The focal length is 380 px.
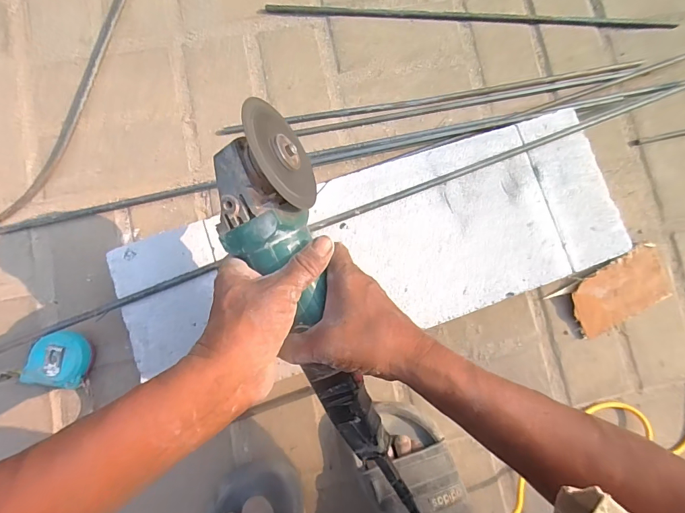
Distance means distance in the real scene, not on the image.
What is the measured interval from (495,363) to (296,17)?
1.852 feet

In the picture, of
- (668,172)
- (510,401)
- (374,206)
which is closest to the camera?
(510,401)

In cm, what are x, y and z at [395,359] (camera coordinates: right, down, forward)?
(3.8, 7.5, 27.7)

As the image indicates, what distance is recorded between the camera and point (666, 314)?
541 mm

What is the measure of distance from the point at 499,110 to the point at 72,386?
0.68 metres

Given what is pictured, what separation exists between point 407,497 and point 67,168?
57.1 centimetres

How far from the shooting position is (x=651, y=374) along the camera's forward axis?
53.2 cm

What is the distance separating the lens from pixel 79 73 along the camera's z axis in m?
0.53

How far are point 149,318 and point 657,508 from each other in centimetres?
46.2

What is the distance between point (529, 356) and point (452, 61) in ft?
1.44

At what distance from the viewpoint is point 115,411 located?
23.3 cm

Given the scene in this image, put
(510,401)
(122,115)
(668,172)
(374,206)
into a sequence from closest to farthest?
1. (510,401)
2. (374,206)
3. (122,115)
4. (668,172)

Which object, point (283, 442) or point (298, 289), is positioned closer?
point (298, 289)

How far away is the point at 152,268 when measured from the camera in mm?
438

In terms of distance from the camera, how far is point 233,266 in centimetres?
30.8

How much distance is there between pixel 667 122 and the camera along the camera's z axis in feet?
1.85

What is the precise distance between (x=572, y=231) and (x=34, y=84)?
0.73 meters

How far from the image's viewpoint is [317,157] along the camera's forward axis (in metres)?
0.54

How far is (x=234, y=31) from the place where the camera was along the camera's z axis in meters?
0.55

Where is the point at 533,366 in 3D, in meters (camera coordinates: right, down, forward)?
(0.263, 0.152, 0.526)

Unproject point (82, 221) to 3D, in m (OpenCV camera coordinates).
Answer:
(-0.343, -0.046, 0.508)

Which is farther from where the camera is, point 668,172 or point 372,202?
point 668,172

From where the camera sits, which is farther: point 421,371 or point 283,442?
point 283,442
